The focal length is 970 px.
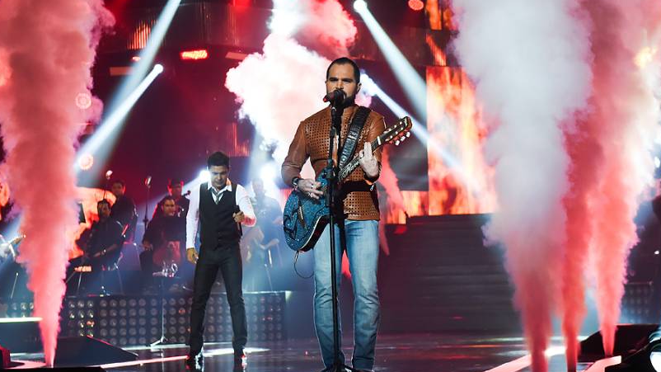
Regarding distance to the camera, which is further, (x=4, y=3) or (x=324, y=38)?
(x=324, y=38)

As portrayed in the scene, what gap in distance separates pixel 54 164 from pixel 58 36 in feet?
4.80

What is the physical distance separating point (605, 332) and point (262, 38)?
14954 mm

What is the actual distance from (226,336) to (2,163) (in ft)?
32.1

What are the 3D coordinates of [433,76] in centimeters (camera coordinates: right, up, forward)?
(267, 283, 2499)

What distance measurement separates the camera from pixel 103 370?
3.91 metres

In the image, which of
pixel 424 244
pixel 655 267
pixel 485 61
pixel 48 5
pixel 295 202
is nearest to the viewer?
pixel 295 202

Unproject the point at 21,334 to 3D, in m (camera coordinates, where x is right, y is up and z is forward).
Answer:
(-3.17, -1.52, 9.90)

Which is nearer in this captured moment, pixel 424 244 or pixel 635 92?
pixel 635 92

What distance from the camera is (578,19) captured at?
6863 mm

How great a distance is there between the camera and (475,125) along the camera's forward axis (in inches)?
1040

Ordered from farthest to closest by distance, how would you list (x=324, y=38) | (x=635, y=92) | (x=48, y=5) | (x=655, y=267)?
1. (x=324, y=38)
2. (x=655, y=267)
3. (x=48, y=5)
4. (x=635, y=92)

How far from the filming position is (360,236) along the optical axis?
5.58 metres

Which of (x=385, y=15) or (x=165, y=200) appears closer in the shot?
(x=165, y=200)

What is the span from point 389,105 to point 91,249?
10740 millimetres

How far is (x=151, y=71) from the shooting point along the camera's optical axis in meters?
21.4

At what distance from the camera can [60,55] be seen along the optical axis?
9.70 m

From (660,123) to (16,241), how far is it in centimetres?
1559

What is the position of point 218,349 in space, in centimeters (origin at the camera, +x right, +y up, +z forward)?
(-121, -177, 1054)

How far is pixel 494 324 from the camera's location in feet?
46.3

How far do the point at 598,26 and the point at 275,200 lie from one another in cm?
821

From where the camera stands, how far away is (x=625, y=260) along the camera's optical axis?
14566 mm

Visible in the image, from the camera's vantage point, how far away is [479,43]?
708 centimetres
